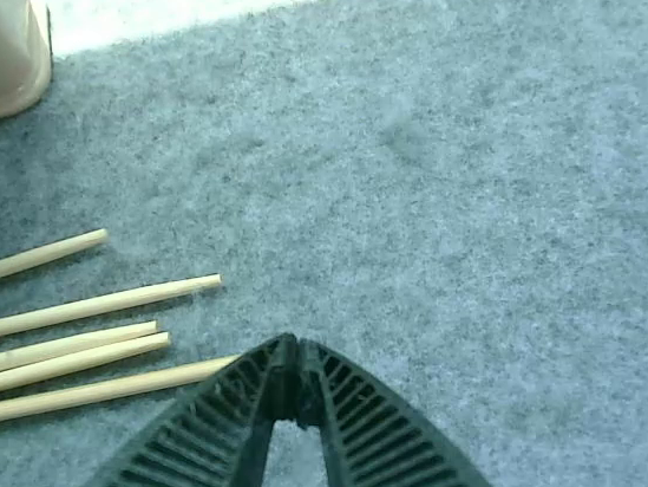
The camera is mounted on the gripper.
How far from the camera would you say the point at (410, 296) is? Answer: 17.3 centimetres
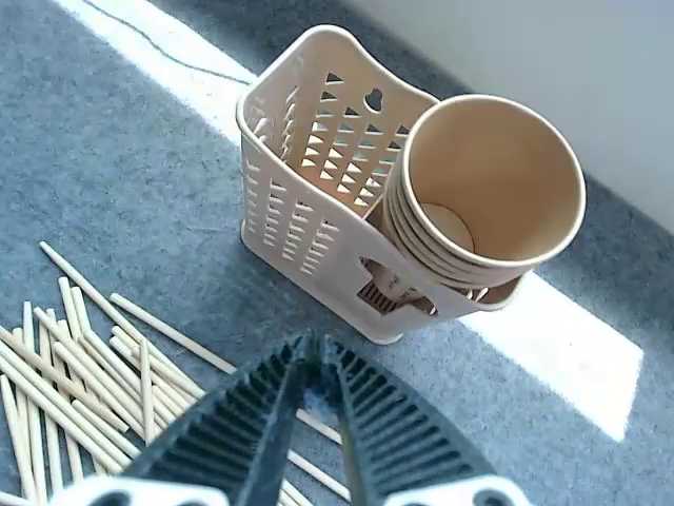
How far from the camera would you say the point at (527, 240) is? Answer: 22.2 centimetres
